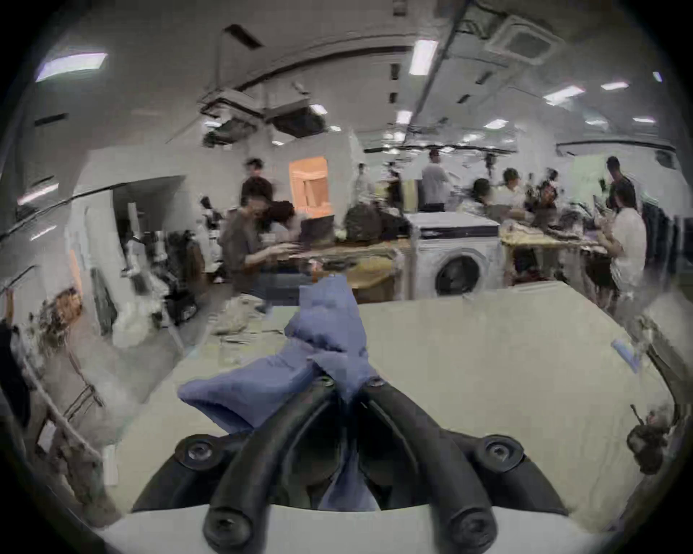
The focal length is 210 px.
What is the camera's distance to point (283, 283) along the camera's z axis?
1.347 m

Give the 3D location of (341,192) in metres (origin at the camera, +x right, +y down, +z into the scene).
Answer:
(-0.140, -2.512, 5.714)

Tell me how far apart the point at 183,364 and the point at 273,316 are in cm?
45.4

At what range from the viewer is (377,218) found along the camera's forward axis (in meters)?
1.290

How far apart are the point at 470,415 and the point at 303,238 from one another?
1.478 metres

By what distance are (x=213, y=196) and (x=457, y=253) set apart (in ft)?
17.129

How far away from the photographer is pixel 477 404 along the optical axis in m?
0.386

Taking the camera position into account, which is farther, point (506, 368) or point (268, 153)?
point (268, 153)

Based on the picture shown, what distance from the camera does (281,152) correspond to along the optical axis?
17.900ft

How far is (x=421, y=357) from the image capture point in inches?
23.18

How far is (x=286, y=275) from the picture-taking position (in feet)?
4.483

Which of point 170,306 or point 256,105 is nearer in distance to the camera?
point 170,306

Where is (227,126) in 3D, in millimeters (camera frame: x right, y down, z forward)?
(-2937, -3746, 3594)

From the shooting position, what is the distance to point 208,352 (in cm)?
68.6

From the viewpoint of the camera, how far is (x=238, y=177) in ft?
15.884

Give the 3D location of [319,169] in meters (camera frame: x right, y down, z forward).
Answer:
(-0.796, -3.219, 5.551)

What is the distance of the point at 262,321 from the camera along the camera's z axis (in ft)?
2.543

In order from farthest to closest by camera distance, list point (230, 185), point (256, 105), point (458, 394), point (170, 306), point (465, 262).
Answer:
1. point (230, 185)
2. point (256, 105)
3. point (170, 306)
4. point (465, 262)
5. point (458, 394)

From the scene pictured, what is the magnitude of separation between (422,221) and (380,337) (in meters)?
0.865

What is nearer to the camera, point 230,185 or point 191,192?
point 191,192

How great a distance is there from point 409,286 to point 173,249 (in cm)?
464.8

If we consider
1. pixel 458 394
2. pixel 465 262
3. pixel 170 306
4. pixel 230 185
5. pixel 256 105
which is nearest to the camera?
pixel 458 394

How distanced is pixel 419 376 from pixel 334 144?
20.625 ft
